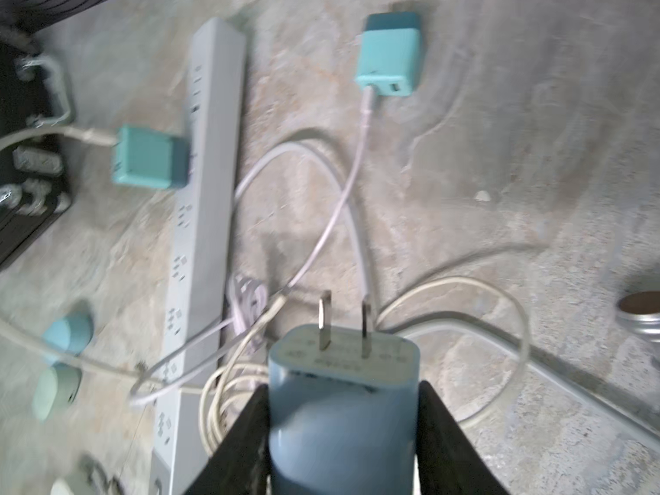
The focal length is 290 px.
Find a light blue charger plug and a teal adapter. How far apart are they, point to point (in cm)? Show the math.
Light blue charger plug: pixel (343, 398), depth ≈ 7.4 cm
Teal adapter: pixel (392, 39), depth ≈ 20.6 cm
Difference in the image plane ≈ 17.0 cm
Depth difference = 20.6 - 7.4 = 13.2 cm
Straight-line distance = sqrt(difference in the image plane^2 + depth difference^2) = sqrt(17.0^2 + 13.2^2) = 21.5 cm
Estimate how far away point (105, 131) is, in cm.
35.6
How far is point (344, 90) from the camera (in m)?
0.241
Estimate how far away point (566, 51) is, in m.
0.187
